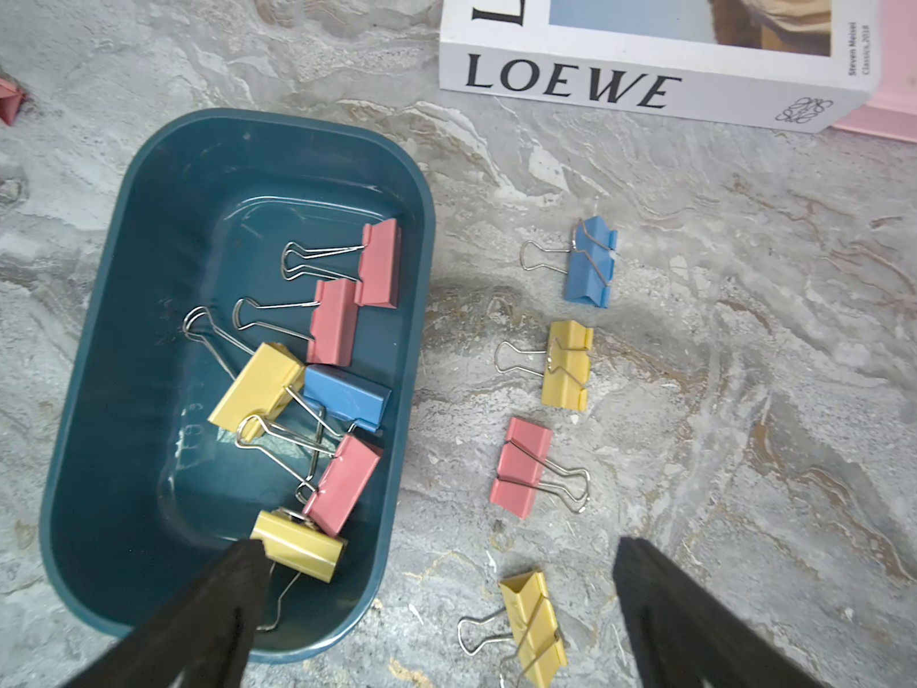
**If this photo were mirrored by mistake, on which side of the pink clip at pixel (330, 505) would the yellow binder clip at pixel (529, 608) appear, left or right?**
left

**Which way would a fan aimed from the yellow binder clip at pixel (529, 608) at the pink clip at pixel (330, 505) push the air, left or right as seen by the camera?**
left

